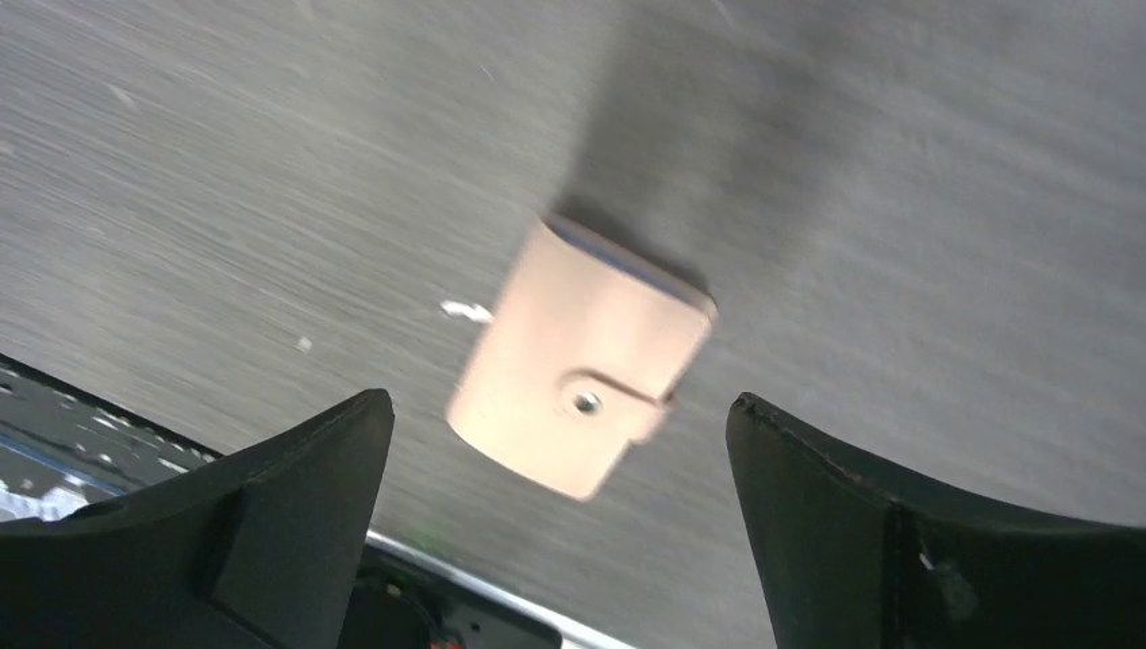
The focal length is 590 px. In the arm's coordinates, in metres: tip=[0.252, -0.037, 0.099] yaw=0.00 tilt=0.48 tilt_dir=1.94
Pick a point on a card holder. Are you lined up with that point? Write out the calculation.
Card holder: pixel (591, 341)
Where the gripper would land: (593, 301)
Error right in the image ≈ -0.001 m
Error up in the image ≈ -0.016 m
Image right, in the arm's axes = (cos(yaw), sin(yaw)) = (cos(0.00), sin(0.00)) = (1.000, 0.000)
Image up, in the arm's axes = (-sin(yaw), cos(yaw)) = (0.000, 1.000)
Move = error right * image right + error up * image up = -0.001 * (1.000, 0.000) + (-0.016) * (0.000, 1.000) = (-0.001, -0.016) m
Target = tip + move = (0.252, -0.037) + (-0.001, -0.016) = (0.251, -0.053) m
Length of the move = sqrt((-0.001)^2 + (-0.016)^2) = 0.016 m
Lined up (within 0.02 m)? 0.016 < 0.02, so yes
